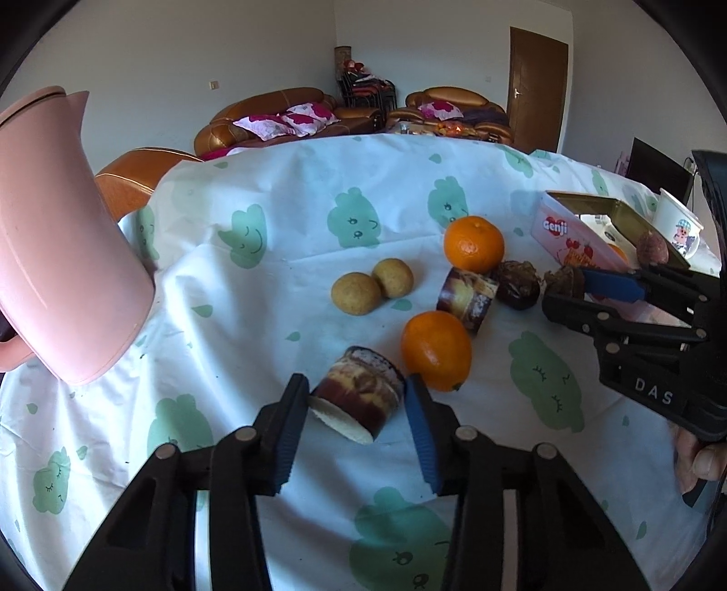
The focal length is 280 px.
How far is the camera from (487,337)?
0.155 metres

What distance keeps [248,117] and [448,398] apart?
2.531 metres

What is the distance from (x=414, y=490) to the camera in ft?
0.329

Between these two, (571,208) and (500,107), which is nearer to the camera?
(571,208)

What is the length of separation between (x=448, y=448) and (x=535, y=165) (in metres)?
0.332

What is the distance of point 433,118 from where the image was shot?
2655 mm

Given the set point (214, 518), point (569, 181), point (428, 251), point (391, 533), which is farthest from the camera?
point (569, 181)

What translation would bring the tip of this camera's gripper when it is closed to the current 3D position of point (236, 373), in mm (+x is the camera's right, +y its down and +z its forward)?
(-62, -3, 2)

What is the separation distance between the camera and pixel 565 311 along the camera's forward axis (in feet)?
0.419

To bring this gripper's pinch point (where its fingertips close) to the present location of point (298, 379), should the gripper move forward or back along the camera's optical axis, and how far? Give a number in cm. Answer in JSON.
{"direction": "back", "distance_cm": 2.5}

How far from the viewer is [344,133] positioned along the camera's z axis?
227.8cm

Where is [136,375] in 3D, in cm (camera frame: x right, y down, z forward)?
(-14.8, 4.4, 14.1)

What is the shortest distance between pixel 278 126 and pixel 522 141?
11.652ft

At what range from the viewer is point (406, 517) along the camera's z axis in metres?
0.092

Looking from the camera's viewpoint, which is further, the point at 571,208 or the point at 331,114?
the point at 331,114

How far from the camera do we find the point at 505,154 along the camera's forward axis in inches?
9.60

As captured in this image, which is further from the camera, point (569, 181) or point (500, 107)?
point (500, 107)

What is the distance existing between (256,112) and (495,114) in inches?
109.76

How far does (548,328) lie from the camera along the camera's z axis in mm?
155

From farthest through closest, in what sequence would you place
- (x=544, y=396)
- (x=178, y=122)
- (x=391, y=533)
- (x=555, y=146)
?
(x=555, y=146), (x=178, y=122), (x=544, y=396), (x=391, y=533)

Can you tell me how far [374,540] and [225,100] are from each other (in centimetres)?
302.2

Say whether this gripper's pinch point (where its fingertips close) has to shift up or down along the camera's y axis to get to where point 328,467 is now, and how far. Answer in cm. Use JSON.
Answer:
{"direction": "down", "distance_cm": 3.4}

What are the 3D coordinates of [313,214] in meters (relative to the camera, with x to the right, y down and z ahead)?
(-0.036, -0.083, 0.229)

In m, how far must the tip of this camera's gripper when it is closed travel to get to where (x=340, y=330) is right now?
0.042

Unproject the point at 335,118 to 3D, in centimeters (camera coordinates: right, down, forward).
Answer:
(-22.6, -212.8, 254.6)

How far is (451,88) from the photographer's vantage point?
273.1 cm

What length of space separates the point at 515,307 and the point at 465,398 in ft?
0.248
